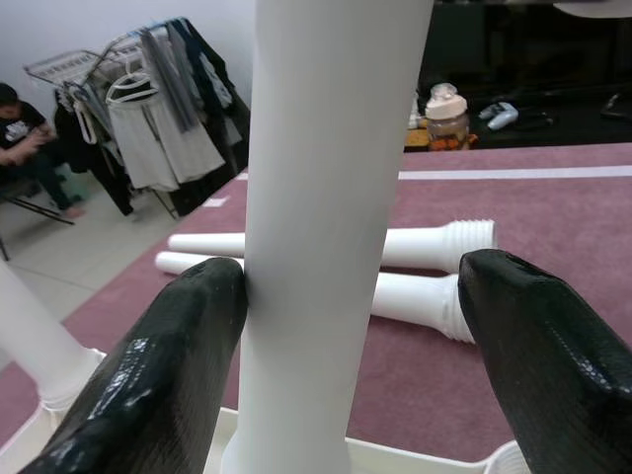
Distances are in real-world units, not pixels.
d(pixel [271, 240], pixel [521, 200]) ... 38 cm.
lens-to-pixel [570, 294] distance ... 7 cm.
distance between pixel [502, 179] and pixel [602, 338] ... 42 cm.
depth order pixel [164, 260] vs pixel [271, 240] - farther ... Pixel [164, 260].
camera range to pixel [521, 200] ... 40 cm.
